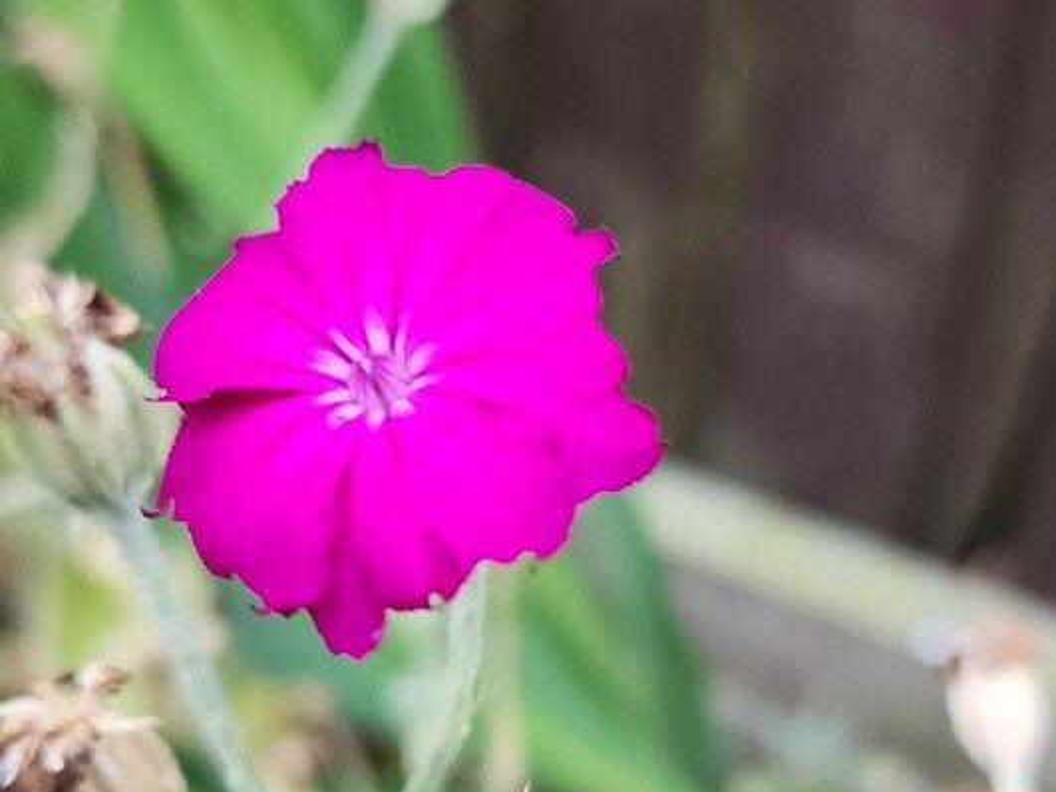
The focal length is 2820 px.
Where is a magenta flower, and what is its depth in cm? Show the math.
Pixel: (396, 393)
Edges: (201, 552), (607, 233)
Size in the image = √((607 - 201)² + (552 - 233)²) = 516 px
Real size ≈ 3.0 cm
Distance from the camera = focal length × real size / size in the image = 2820 × 3.0 / 516 = 16.4 cm
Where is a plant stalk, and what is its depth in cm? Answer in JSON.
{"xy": [207, 701], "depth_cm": 18.4}
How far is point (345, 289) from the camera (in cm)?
17.1
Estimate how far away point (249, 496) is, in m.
0.163
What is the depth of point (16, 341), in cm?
17.5
